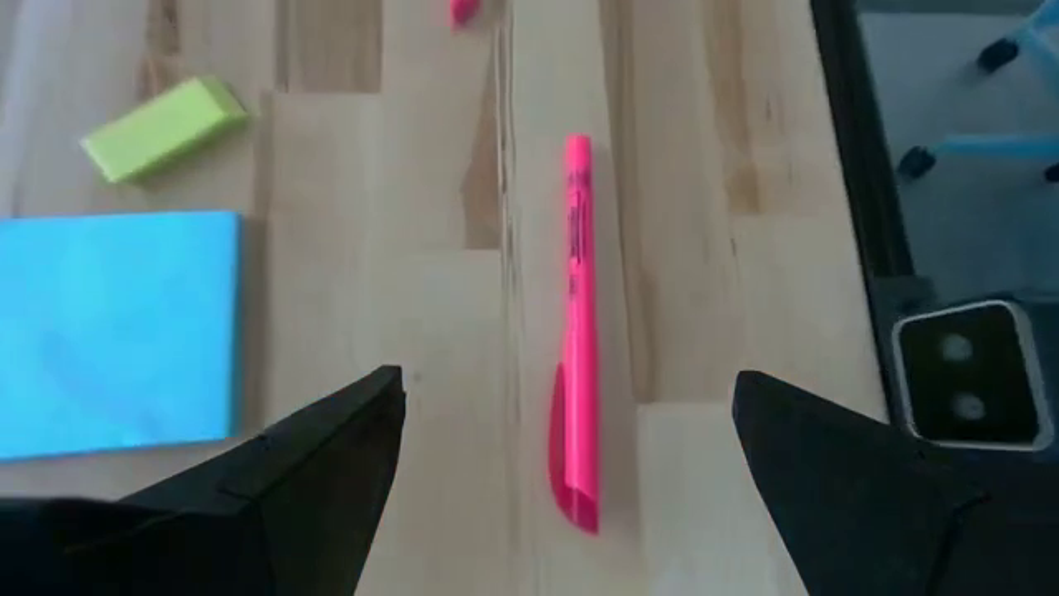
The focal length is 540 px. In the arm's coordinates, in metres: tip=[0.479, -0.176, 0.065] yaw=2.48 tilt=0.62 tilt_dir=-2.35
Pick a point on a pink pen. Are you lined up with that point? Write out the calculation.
Pink pen: pixel (575, 403)
Going straight down, the gripper lands at: (544, 418)
Offset right in the picture: about 0.009 m
Offset up in the picture: about 0.005 m
Picture right, in the arm's axes = (cos(yaw), sin(yaw)) = (cos(2.48), sin(2.48)) = (-0.789, 0.614)
Picture up, in the arm's axes = (-sin(yaw), cos(yaw)) = (-0.614, -0.789)
Move = offset right * picture right + offset up * picture up = 0.009 * (-0.789, 0.614) + 0.005 * (-0.614, -0.789) = (-0.010, 0.002) m
New position = tip + move = (0.479, -0.176) + (-0.010, 0.002) = (0.469, -0.174) m
Distance to move = sqrt((-0.010)^2 + 0.002^2) = 0.010 m
Lined up (within 0.02 m)? 0.010 < 0.02, so yes
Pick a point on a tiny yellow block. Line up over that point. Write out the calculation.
Tiny yellow block: pixel (196, 110)
Going straight down, the gripper lands at: (544, 418)
Offset right in the picture: about -0.126 m
Offset up in the picture: about 0.106 m
Picture right, in the arm's axes = (cos(yaw), sin(yaw)) = (cos(2.48), sin(2.48)) = (-0.789, 0.614)
Picture up, in the arm's axes = (-sin(yaw), cos(yaw)) = (-0.614, -0.789)
Move = offset right * picture right + offset up * picture up = -0.126 * (-0.789, 0.614) + 0.106 * (-0.614, -0.789) = (0.034, -0.161) m
New position = tip + move = (0.479, -0.176) + (0.034, -0.161) = (0.513, -0.337) m
Distance to move = sqrt(0.034^2 + (-0.161)^2) = 0.165 m
Lined up before the move (within 0.02 m)? 0.165 >= 0.02, so no
